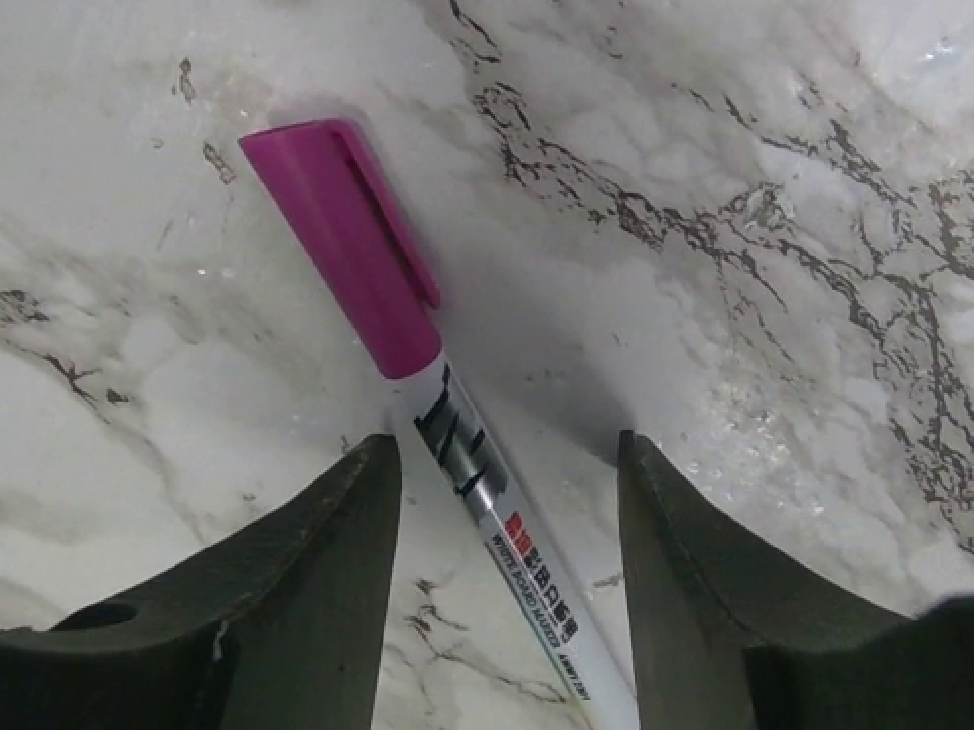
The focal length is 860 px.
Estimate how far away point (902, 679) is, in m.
0.037
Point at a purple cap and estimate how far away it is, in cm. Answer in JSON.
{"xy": [310, 156], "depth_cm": 11.8}
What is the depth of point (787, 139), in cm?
12.6
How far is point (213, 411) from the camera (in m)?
0.148
